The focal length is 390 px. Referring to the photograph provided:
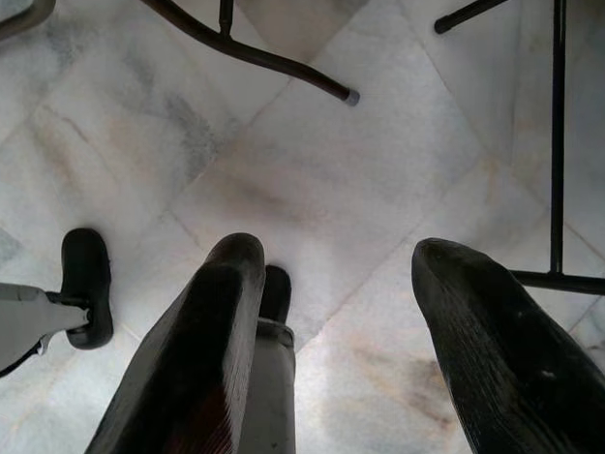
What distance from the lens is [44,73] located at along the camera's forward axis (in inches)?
24.96

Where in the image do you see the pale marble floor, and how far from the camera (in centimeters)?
(311, 158), 64.6 centimeters

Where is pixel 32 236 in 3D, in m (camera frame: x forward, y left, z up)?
(0.636, 0.438, -0.016)

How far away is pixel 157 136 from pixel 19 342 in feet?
1.157

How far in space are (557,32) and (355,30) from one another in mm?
286

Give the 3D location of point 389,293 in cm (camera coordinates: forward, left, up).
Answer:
(64.9, -14.4, -11.0)

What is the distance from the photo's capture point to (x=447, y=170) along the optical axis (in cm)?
64.5

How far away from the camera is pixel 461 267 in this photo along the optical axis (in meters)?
0.076

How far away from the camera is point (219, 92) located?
64.2 cm

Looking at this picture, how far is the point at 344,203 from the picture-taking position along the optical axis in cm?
64.4

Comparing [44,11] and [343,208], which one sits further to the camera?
[343,208]

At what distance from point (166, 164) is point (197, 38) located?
224 millimetres

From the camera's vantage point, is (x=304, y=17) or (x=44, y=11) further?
(x=304, y=17)

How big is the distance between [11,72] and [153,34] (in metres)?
0.237

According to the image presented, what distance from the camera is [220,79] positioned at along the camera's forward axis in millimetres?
641

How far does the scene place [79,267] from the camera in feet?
1.983

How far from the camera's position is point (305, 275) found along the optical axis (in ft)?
2.120
